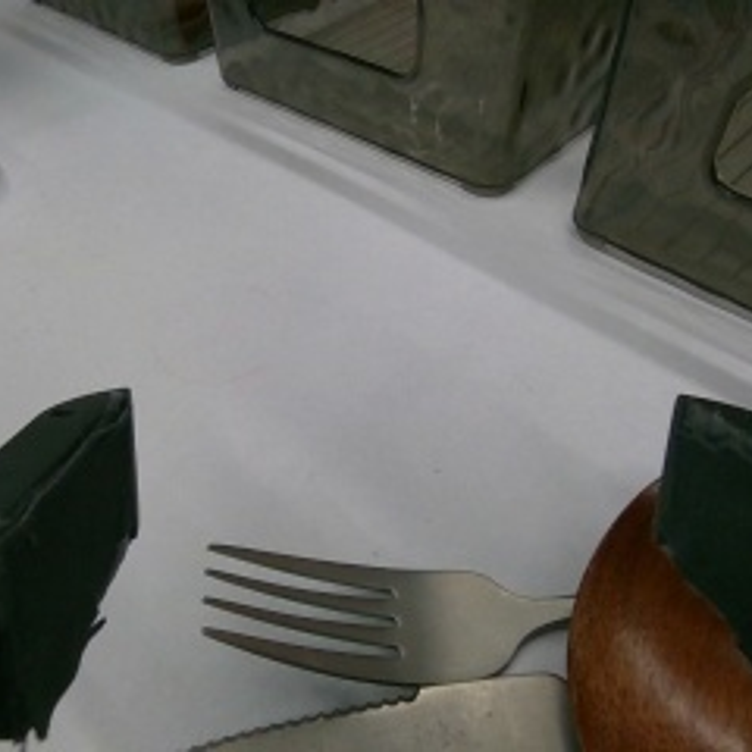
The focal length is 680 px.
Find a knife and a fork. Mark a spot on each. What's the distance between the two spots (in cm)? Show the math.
Knife: pixel (506, 712), depth ≈ 12.2 cm
Fork: pixel (446, 625), depth ≈ 13.4 cm
Offset in the image plane ≈ 1.5 cm
Depth offset = 13.4 − 12.2 = 1.2 cm
Total distance = √(offset in the image plane² + depth offset²) = √(1.5² + 1.2²) = 1.9 cm
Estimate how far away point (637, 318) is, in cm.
18.8
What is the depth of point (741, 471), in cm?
7.8
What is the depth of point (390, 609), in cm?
13.8
